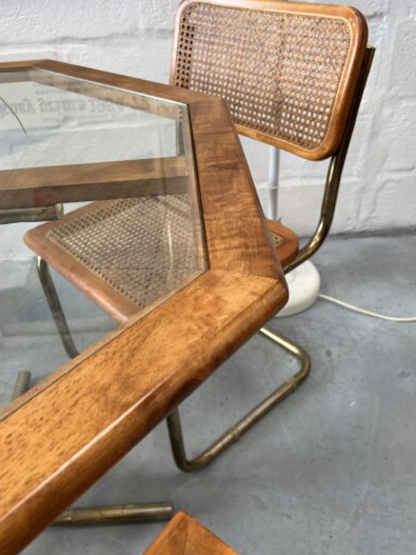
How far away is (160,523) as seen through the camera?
3.16 ft

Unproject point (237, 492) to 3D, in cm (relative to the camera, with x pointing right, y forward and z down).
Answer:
(6, 101, 44)

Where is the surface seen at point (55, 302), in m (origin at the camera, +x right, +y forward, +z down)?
(-0.15, 0.48, 0.02)

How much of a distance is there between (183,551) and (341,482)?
553 millimetres

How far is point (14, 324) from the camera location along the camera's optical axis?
458mm

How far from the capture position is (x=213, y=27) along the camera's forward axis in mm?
980

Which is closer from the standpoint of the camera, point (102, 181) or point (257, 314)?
point (257, 314)

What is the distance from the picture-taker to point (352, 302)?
1471 mm

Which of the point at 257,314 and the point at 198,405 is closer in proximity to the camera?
the point at 257,314

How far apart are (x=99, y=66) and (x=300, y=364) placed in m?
0.97

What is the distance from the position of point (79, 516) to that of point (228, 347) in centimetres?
78

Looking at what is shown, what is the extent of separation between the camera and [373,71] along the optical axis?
1.40 meters

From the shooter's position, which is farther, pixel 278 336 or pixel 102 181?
pixel 278 336

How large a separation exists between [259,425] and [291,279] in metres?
0.49

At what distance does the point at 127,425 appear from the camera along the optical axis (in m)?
0.29

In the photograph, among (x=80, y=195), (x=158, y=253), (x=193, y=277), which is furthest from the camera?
(x=80, y=195)

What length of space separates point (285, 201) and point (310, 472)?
89 cm

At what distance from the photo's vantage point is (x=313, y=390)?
1210mm

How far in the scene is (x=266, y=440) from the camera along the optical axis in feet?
3.62

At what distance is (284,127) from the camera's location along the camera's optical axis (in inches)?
37.1

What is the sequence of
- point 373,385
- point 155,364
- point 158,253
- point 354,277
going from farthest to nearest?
point 354,277, point 373,385, point 158,253, point 155,364

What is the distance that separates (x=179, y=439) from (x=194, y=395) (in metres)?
0.27

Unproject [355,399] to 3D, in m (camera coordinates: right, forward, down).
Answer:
(0.35, 1.18, 0.29)
